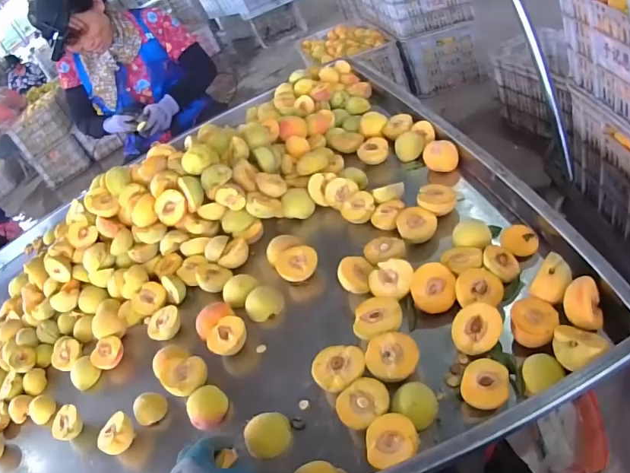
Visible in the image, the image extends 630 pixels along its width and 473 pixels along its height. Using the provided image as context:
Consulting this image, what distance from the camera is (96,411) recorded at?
64.7 centimetres

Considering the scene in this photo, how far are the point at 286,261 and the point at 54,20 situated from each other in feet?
3.28

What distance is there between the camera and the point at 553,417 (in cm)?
64.2

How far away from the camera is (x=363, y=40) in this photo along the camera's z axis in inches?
73.71

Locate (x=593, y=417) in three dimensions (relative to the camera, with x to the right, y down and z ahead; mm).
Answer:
(436, 249, 584)

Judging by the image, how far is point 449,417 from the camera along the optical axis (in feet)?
1.58

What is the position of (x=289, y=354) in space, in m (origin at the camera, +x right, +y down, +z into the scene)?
(-0.034, 0.160, 0.622)

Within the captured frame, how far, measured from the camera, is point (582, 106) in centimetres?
82.7

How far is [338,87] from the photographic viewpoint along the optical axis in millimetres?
1134

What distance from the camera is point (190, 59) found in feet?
4.71

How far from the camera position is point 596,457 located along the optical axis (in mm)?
564

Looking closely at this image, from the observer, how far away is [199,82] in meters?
1.49

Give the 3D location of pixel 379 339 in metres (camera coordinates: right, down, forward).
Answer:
(0.078, 0.120, 0.546)

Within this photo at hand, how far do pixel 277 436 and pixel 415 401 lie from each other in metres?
0.17

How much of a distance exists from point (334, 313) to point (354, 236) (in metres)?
0.18
